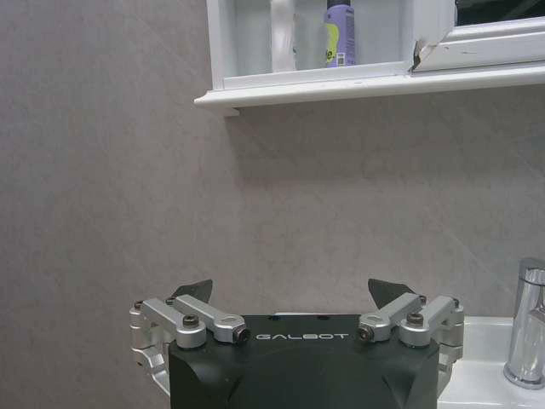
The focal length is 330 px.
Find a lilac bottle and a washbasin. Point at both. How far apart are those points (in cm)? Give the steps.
Lilac bottle: at (339, 14), depth: about 46.7 cm
Washbasin: at (479, 385), depth: about 49.3 cm
Gap across the image: about 58.0 cm
Depth gap = 49.3 - 46.7 = 2.6 cm
Distance = sqrt(gap across the image^2 + depth gap^2) = sqrt(58.0^2 + 2.6^2) = 58.1 cm
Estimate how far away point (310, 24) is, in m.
0.534
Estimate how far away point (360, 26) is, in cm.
52.2
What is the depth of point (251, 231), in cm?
60.6
